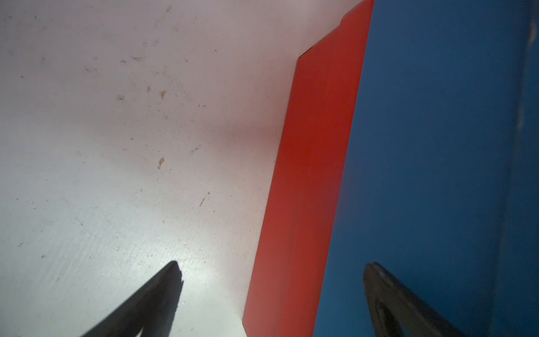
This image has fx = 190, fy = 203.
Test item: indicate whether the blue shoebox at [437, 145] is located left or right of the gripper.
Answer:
right
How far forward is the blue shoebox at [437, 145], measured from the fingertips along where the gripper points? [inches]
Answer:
0.9 in
